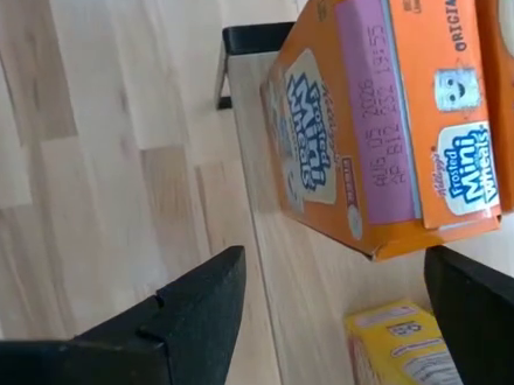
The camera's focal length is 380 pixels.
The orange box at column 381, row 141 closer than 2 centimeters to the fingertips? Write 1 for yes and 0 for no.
0
